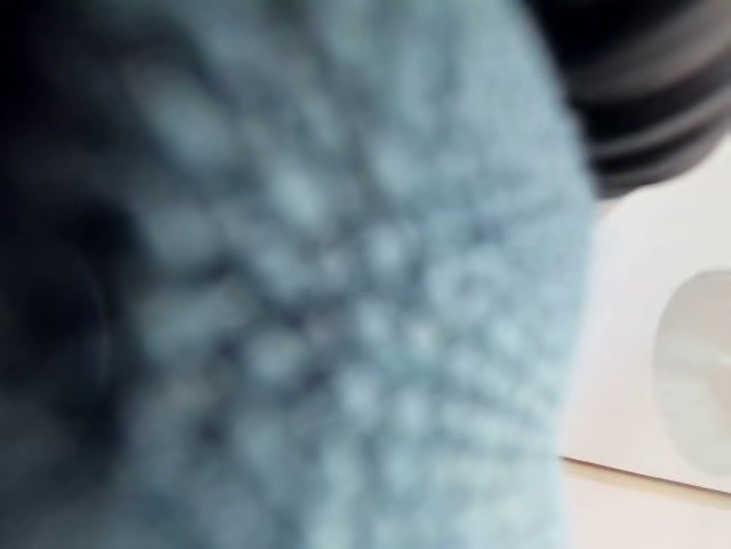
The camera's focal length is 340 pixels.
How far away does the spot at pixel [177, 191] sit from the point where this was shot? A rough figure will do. The spot at pixel [177, 191] sits about 36 millimeters away.
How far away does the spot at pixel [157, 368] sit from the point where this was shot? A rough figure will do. The spot at pixel [157, 368] sits about 35 millimeters away.
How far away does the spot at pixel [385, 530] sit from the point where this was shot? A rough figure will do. The spot at pixel [385, 530] sits about 73 millimeters away.
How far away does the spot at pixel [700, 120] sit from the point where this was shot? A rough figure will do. The spot at pixel [700, 120] sits about 77 millimeters away.
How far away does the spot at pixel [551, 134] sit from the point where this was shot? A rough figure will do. The spot at pixel [551, 134] sits about 61 millimeters away.
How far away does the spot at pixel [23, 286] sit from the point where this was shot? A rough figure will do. The spot at pixel [23, 286] sits about 38 millimeters away.
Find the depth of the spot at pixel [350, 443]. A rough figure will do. The camera is 74 millimeters from the spot at pixel [350, 443].
